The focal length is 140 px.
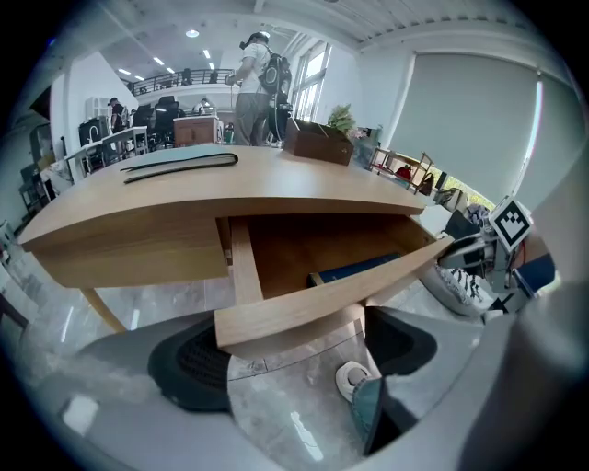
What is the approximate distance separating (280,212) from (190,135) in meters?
2.361

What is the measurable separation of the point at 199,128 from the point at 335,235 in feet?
7.615

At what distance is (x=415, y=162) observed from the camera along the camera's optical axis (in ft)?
3.499

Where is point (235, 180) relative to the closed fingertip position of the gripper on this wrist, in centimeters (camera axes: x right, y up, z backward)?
(-6.6, 10.8, -0.7)

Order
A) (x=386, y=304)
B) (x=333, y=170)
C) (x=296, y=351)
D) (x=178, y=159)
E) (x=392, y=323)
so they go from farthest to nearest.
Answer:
(x=386, y=304)
(x=296, y=351)
(x=333, y=170)
(x=178, y=159)
(x=392, y=323)

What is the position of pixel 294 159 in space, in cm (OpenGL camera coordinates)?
(-0.7, 18.0, -28.6)

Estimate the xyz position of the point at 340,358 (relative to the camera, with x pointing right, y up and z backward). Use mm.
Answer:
(136, -380, -352)

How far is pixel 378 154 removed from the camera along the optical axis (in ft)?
5.312

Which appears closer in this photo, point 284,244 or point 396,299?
point 284,244

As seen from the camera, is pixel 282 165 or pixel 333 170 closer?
pixel 282 165

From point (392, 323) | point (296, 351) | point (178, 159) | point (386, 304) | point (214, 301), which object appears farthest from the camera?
point (386, 304)

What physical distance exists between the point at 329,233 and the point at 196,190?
0.212 m

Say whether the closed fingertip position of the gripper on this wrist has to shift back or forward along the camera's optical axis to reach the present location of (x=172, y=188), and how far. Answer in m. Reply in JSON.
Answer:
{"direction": "back", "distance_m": 0.021}

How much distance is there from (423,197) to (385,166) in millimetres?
824

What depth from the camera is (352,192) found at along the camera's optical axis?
153 mm

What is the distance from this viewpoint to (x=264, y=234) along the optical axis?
217 millimetres

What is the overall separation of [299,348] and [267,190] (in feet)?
1.509

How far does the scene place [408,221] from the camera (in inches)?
9.90

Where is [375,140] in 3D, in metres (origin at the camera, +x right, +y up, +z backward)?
(1.018, 1.320, -1.468)

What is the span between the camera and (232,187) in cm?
10.3

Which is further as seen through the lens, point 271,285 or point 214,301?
point 214,301

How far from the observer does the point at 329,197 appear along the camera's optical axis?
121 millimetres

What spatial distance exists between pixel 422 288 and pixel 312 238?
2.899ft

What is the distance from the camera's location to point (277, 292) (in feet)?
0.504

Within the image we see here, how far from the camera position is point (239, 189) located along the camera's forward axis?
10.2cm

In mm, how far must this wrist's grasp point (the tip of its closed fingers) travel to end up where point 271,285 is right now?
62

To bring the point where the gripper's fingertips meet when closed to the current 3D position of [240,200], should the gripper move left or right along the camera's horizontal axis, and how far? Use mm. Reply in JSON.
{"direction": "left", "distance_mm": 49}
